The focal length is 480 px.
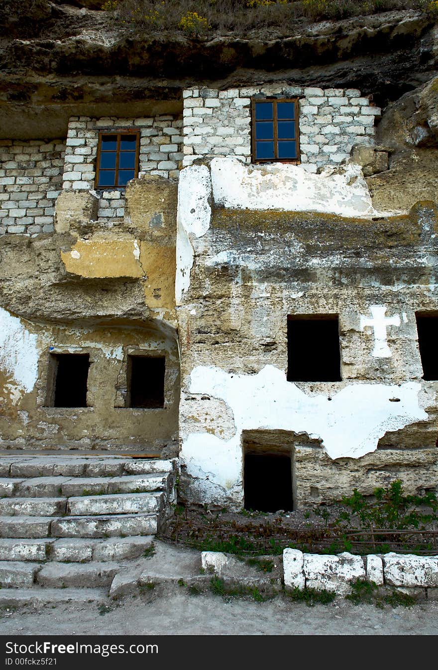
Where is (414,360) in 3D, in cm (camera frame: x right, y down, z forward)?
(236, 31, 577)

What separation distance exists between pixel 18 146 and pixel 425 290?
769cm

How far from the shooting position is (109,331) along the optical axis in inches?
294

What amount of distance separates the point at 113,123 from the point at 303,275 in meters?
4.99

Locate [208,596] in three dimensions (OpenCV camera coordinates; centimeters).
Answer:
(-8, 204, 373)

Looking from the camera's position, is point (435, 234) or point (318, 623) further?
point (435, 234)

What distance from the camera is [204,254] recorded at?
20.3ft

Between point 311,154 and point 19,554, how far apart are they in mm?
6725

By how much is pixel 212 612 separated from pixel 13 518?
223 cm

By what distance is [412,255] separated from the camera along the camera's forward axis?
6.05 m

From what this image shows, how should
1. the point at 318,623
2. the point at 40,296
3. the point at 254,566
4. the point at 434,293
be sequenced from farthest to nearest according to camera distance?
the point at 40,296 → the point at 434,293 → the point at 254,566 → the point at 318,623

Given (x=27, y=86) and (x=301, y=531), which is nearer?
(x=301, y=531)

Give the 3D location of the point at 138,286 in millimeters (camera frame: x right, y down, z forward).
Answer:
(-1152, -695, 6801)

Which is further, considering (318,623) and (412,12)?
(412,12)

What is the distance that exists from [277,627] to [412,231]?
489 cm

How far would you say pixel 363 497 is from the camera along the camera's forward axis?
5.47 metres

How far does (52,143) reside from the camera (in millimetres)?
9023

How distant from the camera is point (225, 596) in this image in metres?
3.74

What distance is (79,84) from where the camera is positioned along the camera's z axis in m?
8.05

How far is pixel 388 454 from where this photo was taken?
5.57 meters

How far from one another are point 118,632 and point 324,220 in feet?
16.8

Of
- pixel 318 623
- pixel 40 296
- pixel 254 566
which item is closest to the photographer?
pixel 318 623

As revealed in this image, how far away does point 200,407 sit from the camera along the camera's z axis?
5.79 metres
